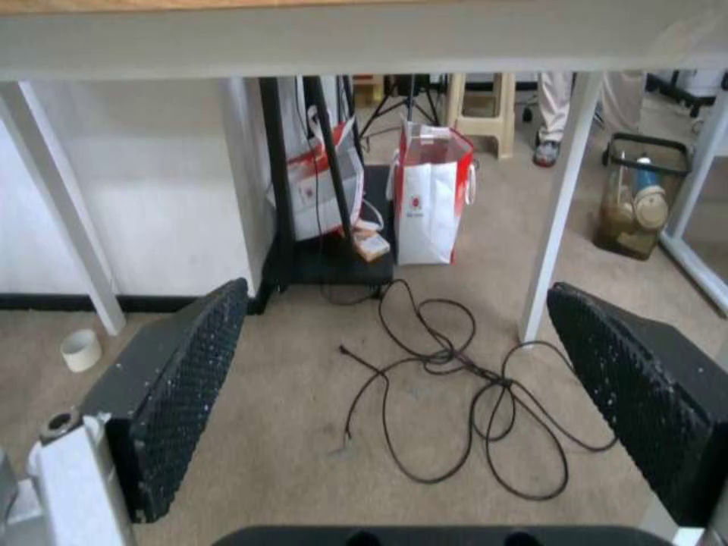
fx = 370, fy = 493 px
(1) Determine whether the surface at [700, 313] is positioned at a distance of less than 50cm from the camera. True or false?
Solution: False
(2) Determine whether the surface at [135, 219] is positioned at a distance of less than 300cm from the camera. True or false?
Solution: True
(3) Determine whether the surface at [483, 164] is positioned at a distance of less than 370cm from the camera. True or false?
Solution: True
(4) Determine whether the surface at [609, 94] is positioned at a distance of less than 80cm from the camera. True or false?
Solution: False
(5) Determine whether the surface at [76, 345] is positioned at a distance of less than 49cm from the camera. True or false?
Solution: False
